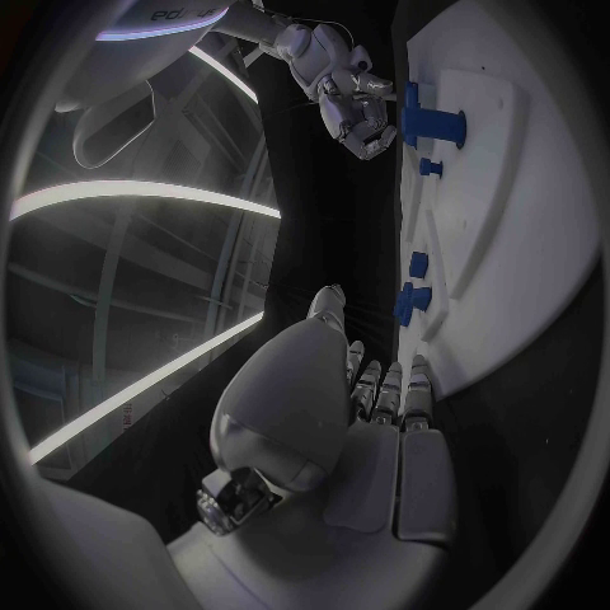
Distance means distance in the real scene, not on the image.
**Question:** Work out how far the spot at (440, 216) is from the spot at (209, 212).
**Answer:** Measured in 3D, the distance from the spot at (440, 216) to the spot at (209, 212) is 255.9 centimeters.

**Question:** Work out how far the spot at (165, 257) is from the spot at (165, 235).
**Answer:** Measured in 3D, the distance from the spot at (165, 257) to the spot at (165, 235) is 20.6 centimeters.

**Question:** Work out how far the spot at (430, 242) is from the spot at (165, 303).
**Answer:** Measured in 3D, the distance from the spot at (430, 242) to the spot at (165, 303) is 253.3 centimeters.

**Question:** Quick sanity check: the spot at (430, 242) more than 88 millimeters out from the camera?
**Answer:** yes

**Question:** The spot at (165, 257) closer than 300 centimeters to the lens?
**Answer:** yes

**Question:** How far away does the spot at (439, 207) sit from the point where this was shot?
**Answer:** The camera is separated from the spot at (439, 207) by 11.0 centimeters.

